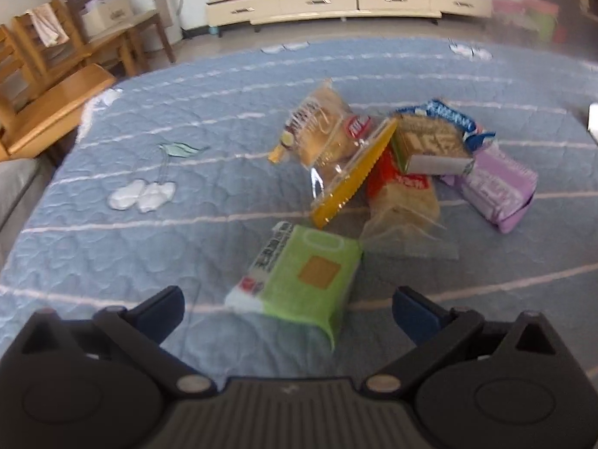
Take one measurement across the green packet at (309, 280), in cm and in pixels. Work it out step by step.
True span: about 4.8 cm
Opposite edges: (255, 259), (348, 296)
Span in pixels = sqrt((348 - 255)^2 + (296 - 259)^2) = 100 px
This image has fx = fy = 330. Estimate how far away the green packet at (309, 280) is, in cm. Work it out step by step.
Depth = focal length * true span / span in pixels = 330 * 4.8 / 100 = 15.8 cm
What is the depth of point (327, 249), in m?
0.16
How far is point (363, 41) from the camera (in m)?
0.40
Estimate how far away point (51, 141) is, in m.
0.61
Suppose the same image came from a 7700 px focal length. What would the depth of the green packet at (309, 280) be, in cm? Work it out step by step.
Depth = focal length * true span / span in pixels = 7700 * 4.8 / 100 = 369.6 cm
